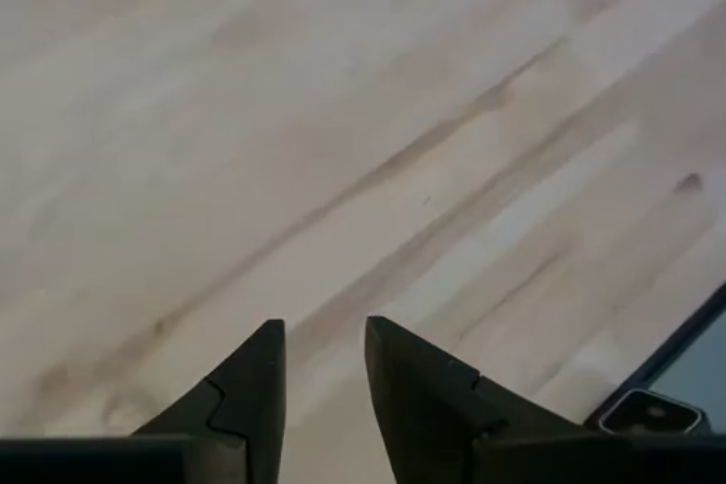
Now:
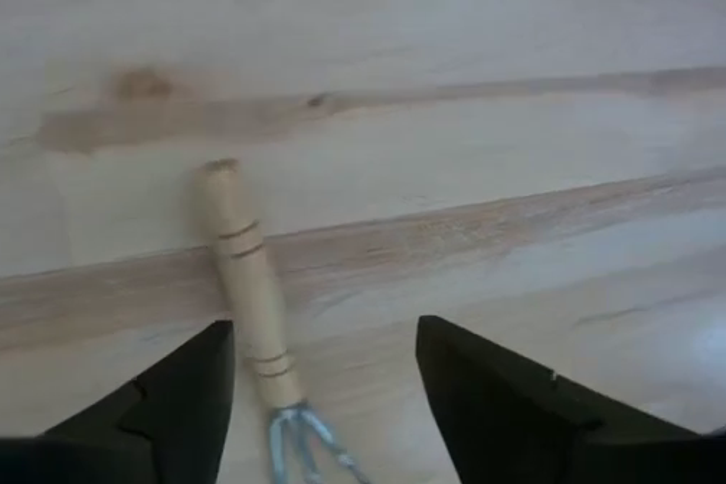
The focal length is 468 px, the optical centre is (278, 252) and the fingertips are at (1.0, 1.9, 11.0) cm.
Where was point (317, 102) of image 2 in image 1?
[160, 327]
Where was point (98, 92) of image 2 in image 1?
[29, 396]
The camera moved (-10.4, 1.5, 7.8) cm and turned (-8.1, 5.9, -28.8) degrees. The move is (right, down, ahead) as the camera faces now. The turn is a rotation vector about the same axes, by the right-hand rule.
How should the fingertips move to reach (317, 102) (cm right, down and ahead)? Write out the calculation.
Same point in image 1: (160, 327)
Lens distortion: small
Corrected for the turn = (160, 327) rotated by (8.1, -5.9, 28.8) degrees = (104, 184)
Disparity in x = 104 - 317 = -213 px
Pixels from centre = 104 - 278 = -174 px
Depth = (focal length · move right - pixels from centre · move ahead) / disparity = (468 · (-10.4) - (-174) · 7.8) / (-213) = (-4867.2 - (-1357.2)) / (-213) = -3510 / (-213) = 16.5 cm
Right of the camera = (x - centre x) · depth / focal length = (317 - 278) · 16.5 / 468 = 1.4 cm
Down from the camera = (y - centre y) · depth / focal length = (102 - 252) · 16.5 / 468 = -5.3 cm
From the fingertips = (right, down, depth) - fingertips = (1.4, -5.3, 16.5) - (1.0, 1.9, 11.0) = (0.4, -7.2, 5.5) cm
Between the fingers? no
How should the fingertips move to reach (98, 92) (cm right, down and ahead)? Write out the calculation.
Same point in image 1: (29, 396)
Lens distortion: small
Corrected for the turn = (29, 396) rotated by (8.1, -5.9, 28.8) degrees = (-56, 181)
Disparity in x = -56 - 98 = -154 px
Pixels from centre = -56 - 278 = -334 px
Depth = (focal length · move right - pixels from centre · move ahead) / disparity = (468 · (-10.4) - (-334) · 7.8) / (-154) = (-4867.2 - (-2605.2)) / (-154) = -2262 / (-154) = 14.7 cm
Right of the camera = (x - centre x) · depth / focal length = (98 - 278) · 14.7 / 468 = -5.7 cm
Down from the camera = (y - centre y) · depth / focal length = (92 - 252) · 14.7 / 468 = -5.0 cm
From the fingertips = (right, down, depth) - fingertips = (-5.7, -5.0, 14.7) - (1.0, 1.9, 11.0) = (-6.7, -6.9, 3.7) cm
Between the fingers? no
